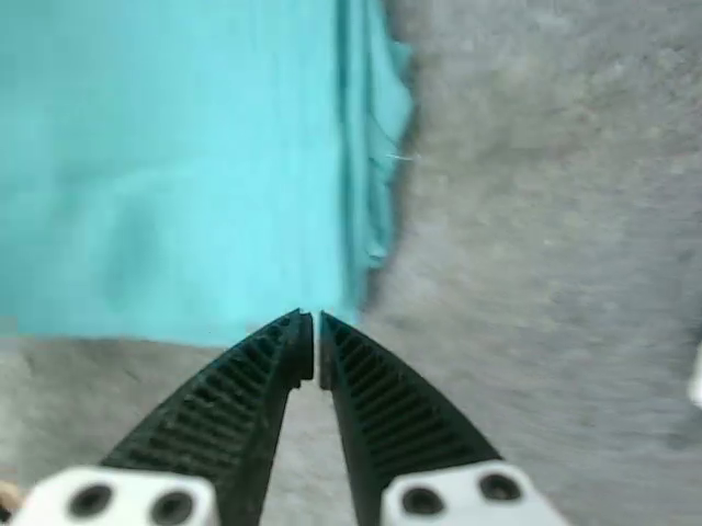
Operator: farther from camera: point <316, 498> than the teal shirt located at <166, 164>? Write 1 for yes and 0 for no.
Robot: 1
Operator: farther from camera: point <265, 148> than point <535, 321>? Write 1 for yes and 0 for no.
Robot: 0
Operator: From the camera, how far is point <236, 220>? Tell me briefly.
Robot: About 18.0 centimetres from the camera.
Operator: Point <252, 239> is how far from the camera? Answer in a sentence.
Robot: The camera is 18.3 centimetres from point <252, 239>.
